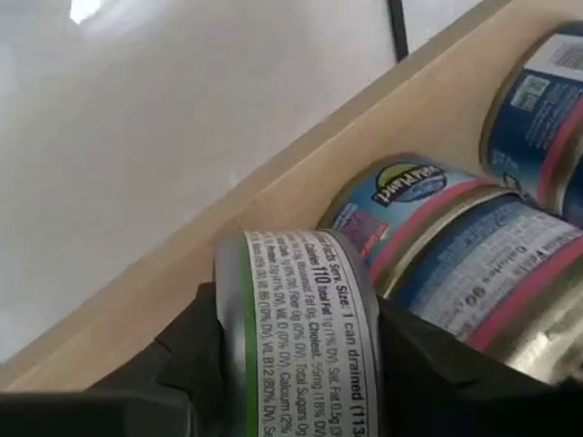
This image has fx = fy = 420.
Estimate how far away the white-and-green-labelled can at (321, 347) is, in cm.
8.6
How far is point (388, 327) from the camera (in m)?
0.08
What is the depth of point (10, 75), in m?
0.21
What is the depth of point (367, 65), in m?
0.33
